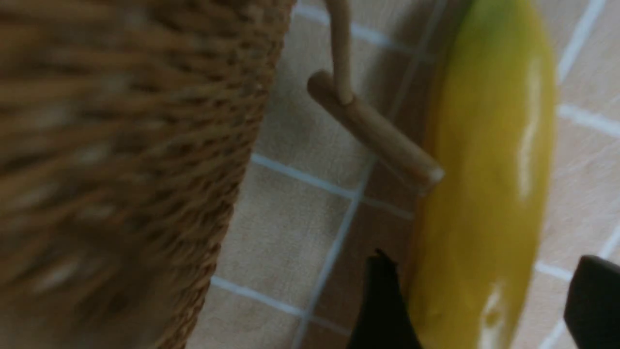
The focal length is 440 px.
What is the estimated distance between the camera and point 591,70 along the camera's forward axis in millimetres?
124

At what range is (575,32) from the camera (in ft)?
0.403

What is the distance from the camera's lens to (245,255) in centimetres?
15.3

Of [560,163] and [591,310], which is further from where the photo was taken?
[560,163]

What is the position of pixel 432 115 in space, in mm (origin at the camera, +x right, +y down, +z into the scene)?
(30, -16, 110)

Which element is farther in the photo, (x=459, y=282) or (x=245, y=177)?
(x=245, y=177)

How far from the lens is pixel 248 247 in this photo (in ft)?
0.498

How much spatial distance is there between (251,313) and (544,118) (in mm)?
114

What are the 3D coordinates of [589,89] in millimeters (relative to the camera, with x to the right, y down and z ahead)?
(79, -26, 126)

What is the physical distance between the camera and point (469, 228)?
0.340 feet

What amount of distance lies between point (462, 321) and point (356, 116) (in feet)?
0.181

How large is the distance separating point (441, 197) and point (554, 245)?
57mm

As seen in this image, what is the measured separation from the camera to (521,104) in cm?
9.9

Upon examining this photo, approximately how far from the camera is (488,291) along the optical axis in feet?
0.343

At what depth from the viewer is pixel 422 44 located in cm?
12.5

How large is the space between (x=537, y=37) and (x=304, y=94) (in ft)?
0.213
